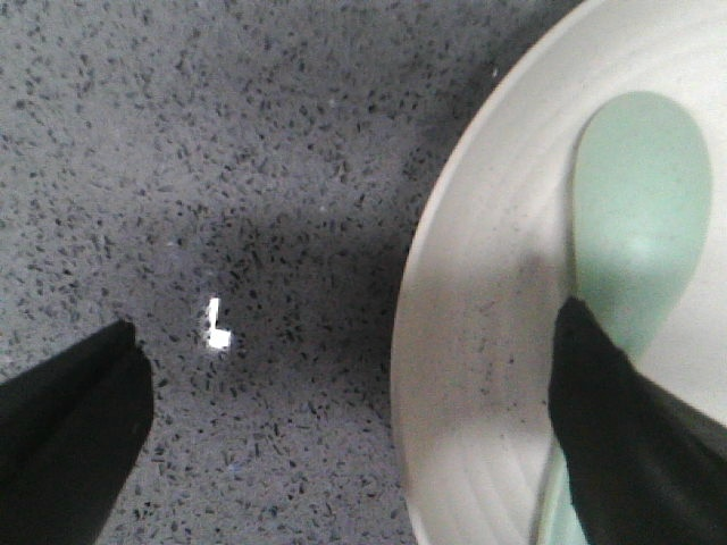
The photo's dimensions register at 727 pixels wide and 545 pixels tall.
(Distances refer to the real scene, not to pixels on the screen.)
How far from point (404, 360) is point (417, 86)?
0.251 ft

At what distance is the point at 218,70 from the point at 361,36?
4.2cm

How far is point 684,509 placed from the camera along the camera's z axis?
68mm

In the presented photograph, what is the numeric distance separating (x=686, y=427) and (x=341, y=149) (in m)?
0.113

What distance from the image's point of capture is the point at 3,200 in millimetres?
165

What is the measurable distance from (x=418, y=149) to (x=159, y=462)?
0.120m

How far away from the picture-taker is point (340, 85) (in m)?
0.159

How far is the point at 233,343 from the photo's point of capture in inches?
6.48

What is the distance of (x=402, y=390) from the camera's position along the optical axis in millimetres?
136

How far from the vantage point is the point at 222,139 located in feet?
0.530

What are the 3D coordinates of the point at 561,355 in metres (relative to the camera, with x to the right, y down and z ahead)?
(0.035, 0.019, 0.099)

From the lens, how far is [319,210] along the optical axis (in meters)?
0.161

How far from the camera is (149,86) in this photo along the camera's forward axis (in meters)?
0.162

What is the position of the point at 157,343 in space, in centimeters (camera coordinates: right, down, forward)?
(-6.1, 2.8, 16.5)

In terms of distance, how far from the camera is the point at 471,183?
135mm

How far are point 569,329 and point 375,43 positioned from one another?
0.329ft

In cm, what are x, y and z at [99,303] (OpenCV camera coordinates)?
(-7.8, 1.7, 16.6)

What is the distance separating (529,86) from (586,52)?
0.018 meters
